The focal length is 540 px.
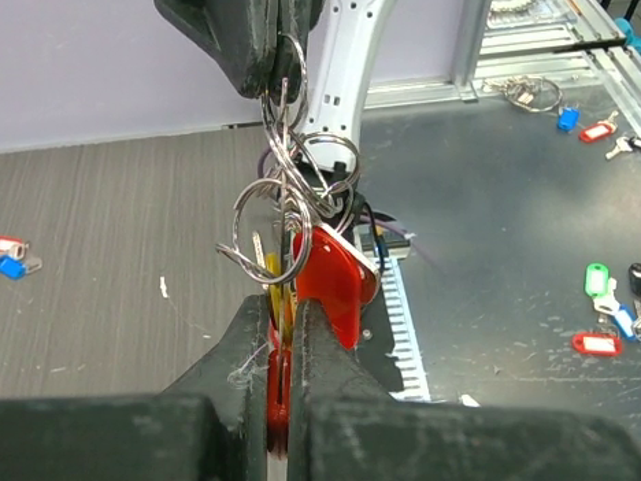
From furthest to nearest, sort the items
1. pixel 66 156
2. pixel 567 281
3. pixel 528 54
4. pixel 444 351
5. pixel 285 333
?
pixel 528 54, pixel 66 156, pixel 567 281, pixel 444 351, pixel 285 333

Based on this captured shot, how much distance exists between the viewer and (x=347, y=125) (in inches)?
20.92

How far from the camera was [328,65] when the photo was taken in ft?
1.73

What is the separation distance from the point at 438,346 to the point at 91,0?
62.2 centimetres

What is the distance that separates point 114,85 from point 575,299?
697mm

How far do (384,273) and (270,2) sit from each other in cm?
54.0

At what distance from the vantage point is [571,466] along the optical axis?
0.03 m

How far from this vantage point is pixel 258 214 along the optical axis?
0.71 meters

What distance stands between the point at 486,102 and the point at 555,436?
0.87 m

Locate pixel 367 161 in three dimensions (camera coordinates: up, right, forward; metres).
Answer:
(0.112, 0.066, 0.767)

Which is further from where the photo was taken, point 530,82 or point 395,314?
point 530,82

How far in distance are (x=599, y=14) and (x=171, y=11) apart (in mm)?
1030

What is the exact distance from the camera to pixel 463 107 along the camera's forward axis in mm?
833

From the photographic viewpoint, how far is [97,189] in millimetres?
748

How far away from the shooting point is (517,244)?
0.67 meters

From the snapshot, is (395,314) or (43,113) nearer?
(395,314)

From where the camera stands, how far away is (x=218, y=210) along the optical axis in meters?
0.72

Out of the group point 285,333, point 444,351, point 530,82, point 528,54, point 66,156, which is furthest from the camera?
point 528,54

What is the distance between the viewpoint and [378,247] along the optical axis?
65.9 centimetres

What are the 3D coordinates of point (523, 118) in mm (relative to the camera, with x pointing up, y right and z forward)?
(180, 300, 813)

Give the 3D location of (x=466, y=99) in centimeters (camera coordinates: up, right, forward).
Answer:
(21.7, 22.3, 84.1)

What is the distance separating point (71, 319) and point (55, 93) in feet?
1.25
